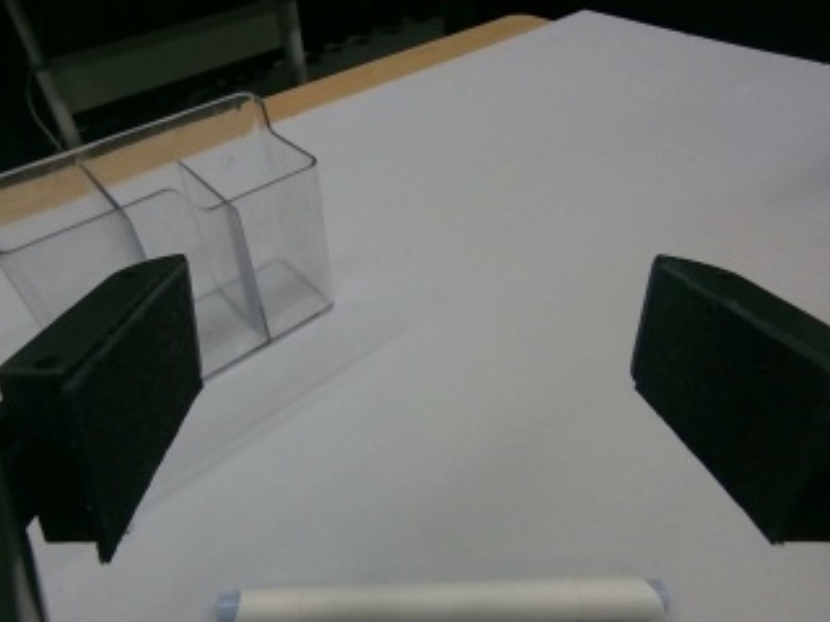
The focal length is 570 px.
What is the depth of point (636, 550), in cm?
20.5
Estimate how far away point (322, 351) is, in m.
0.289
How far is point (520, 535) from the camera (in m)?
0.213
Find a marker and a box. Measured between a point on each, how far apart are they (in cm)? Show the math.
Marker: pixel (444, 599), depth ≈ 18.8 cm
Box: pixel (164, 234), depth ≈ 22.4 cm
Gap in the image plane ≈ 16.7 cm
Depth gap = 22.4 − 18.8 = 3.6 cm
Total distance = √(gap in the image plane² + depth gap²) = √(16.7² + 3.6²) = 17.1 cm
